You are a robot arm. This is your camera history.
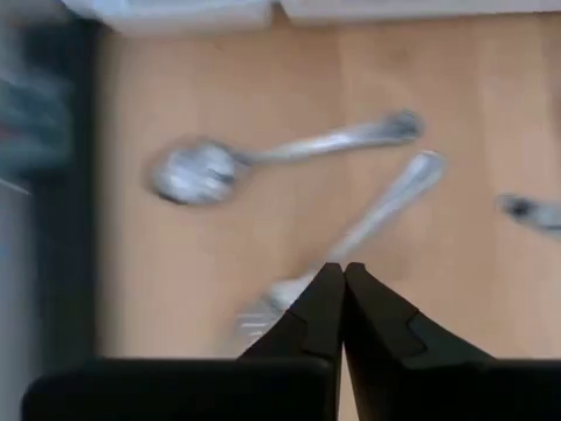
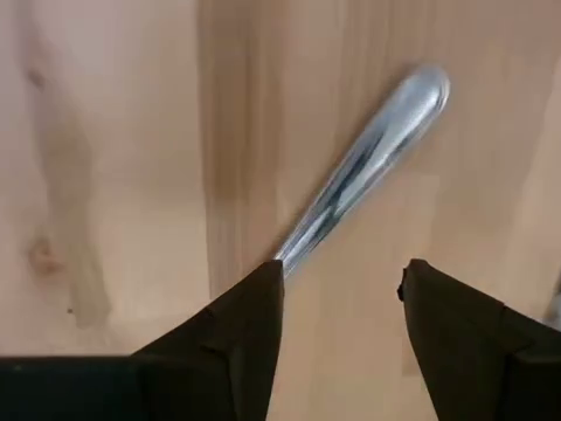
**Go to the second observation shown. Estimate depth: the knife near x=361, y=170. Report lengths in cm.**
13.7cm

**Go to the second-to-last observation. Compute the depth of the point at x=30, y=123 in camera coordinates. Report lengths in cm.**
26.2cm

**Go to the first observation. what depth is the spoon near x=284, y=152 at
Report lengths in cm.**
25.0cm

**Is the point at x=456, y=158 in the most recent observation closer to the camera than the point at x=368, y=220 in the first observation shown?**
Yes

